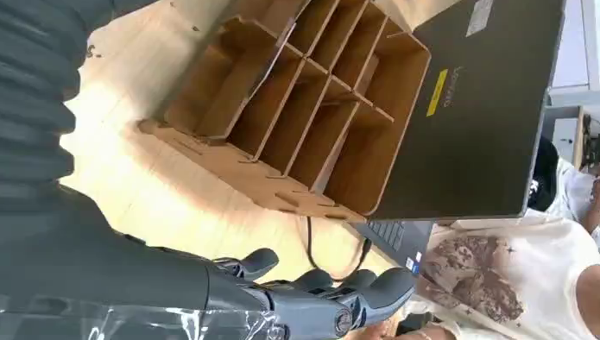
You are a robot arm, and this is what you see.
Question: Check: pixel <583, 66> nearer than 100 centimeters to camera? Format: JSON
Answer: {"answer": true}

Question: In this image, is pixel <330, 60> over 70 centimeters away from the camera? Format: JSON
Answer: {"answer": false}

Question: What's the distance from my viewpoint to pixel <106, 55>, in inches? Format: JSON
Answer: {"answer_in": 11.7}

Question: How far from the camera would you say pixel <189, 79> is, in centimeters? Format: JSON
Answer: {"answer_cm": 34.0}

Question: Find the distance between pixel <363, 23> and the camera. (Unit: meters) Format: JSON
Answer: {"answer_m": 0.387}

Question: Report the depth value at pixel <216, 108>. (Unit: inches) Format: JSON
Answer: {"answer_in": 12.8}

